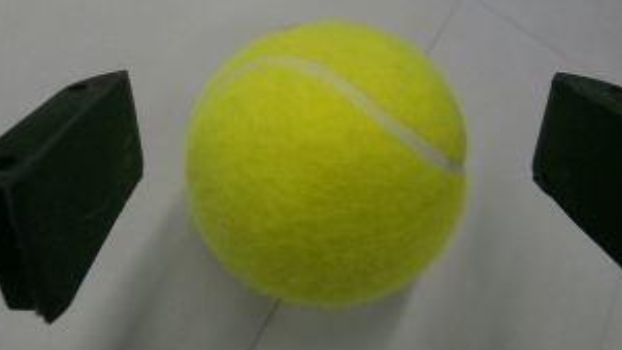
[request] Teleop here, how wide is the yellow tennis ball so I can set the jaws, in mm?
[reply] 55 millimeters wide.
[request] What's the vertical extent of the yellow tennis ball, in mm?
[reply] It's 64 millimeters tall.
